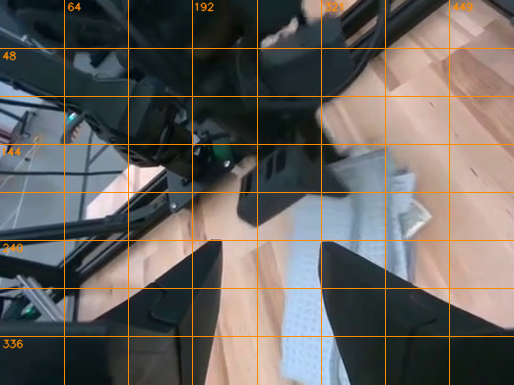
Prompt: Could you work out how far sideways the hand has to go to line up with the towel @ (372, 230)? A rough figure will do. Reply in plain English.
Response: Centering the tool tip on the towel @ (372, 230) calls for a sideways translation of 0.10 metres right.

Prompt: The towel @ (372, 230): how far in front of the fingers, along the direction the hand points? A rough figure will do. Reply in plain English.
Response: Looking down the gripper's axis, the fingertips are behind the towel @ (372, 230) by 0.18 metres.

